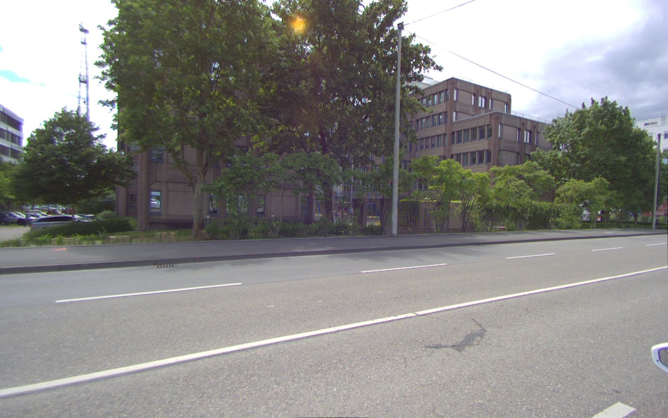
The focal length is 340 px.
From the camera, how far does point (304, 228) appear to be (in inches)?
731

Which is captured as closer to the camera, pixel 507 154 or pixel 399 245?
pixel 399 245

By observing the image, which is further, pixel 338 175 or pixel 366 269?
pixel 338 175

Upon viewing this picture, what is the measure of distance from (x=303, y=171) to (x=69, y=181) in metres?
16.8

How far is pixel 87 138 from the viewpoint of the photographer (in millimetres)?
24046

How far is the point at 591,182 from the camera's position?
99.1ft

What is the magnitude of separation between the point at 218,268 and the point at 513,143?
146 feet

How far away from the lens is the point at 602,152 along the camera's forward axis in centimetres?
3182

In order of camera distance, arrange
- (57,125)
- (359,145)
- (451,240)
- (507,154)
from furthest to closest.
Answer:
(507,154)
(57,125)
(359,145)
(451,240)

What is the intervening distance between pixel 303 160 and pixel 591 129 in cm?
3200

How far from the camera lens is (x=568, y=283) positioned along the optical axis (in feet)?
23.3

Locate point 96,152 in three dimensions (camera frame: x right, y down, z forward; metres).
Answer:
(-16.62, -3.92, 23.72)

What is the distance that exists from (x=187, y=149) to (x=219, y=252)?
17.6m

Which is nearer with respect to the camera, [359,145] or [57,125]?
[359,145]

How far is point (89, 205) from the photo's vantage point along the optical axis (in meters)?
37.8

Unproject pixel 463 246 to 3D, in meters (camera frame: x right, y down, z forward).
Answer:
(5.20, 1.36, 14.06)

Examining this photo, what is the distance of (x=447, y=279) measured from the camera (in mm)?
7310

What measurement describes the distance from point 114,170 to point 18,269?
19.8 m

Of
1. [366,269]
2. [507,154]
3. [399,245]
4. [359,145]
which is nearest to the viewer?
[366,269]

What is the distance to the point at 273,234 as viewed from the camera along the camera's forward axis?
15.3 m

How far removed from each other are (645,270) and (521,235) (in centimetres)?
966

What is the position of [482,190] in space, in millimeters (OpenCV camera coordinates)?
(9423, -1302, 22059)

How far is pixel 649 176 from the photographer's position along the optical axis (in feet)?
127
